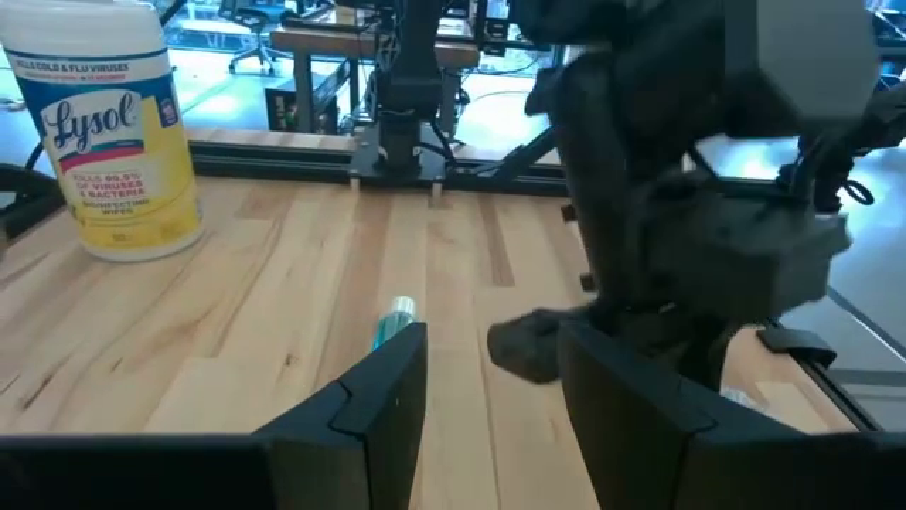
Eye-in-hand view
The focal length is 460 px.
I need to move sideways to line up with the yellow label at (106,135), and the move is 11.4 in left.
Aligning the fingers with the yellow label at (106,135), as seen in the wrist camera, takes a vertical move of 1.0 in up.
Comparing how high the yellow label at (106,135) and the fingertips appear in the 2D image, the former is higher.
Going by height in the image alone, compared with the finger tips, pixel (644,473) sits lower.
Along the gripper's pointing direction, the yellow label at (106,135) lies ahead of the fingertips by 10.9 in.
